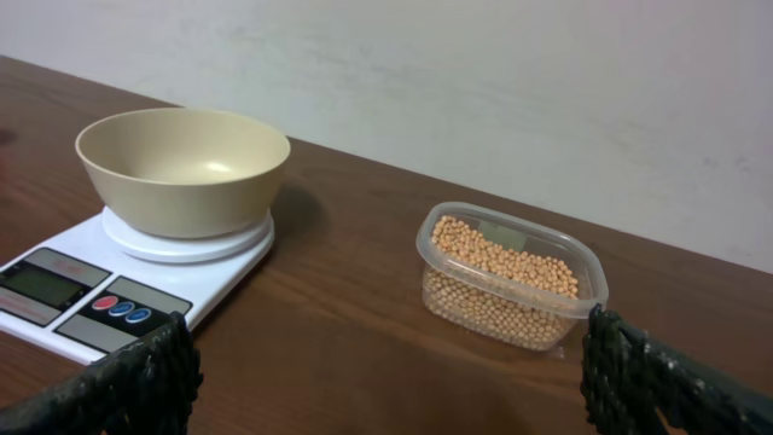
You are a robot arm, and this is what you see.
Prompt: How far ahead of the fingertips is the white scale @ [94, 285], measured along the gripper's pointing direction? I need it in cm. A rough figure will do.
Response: 17 cm

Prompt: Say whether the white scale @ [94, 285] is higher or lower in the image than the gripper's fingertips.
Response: higher

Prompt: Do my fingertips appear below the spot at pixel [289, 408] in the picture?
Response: no

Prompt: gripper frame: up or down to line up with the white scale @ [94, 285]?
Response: down

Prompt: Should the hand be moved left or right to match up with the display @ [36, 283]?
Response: left

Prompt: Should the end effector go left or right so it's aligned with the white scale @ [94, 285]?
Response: left

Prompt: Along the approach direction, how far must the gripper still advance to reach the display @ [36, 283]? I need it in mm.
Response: 164 mm

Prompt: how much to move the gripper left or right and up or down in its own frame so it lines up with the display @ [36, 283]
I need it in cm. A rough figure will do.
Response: 25 cm to the left / 9 cm down

